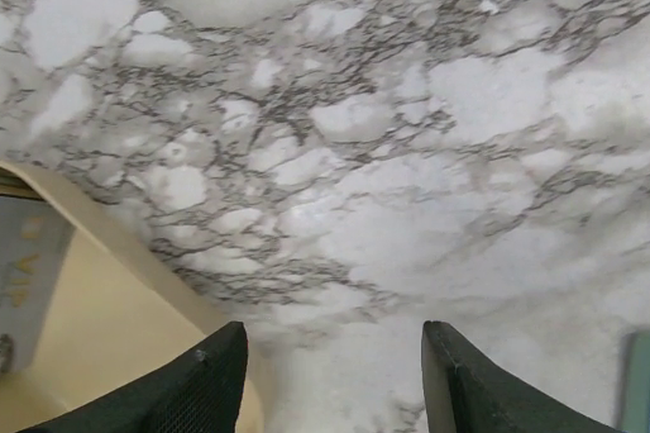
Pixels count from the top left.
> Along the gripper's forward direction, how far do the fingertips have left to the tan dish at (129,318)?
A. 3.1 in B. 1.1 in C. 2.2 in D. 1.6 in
A.
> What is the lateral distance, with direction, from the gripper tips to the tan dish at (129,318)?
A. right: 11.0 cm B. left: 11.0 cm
B.
